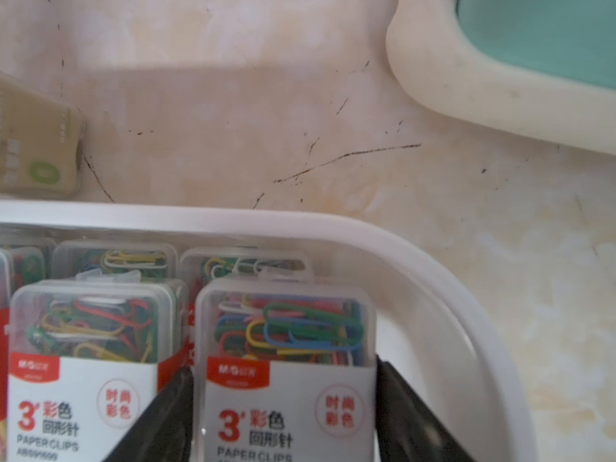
Prompt: Which is closer to where the photo was taken from, the spot at pixel 377,138 or the spot at pixel 38,317? Use a full sentence.
Response: Comparing how far the spot at pixel 377,138 and the spot at pixel 38,317 are from the camera, the nearer is the spot at pixel 38,317.

Prompt: Checking: how far is the spot at pixel 171,154 from my camera right now in centimeters? Use a full sentence.
Response: The distance from the camera to the spot at pixel 171,154 is 14.4 cm.

Prompt: what is distance of the spot at pixel 612,289 to the camera
Give it in centimeters. Use a full sentence.
Response: The camera sees the spot at pixel 612,289 at a depth of 13.5 cm.

Prompt: whether the spot at pixel 407,90 is farther from the viewer than the spot at pixel 362,417
Response: yes

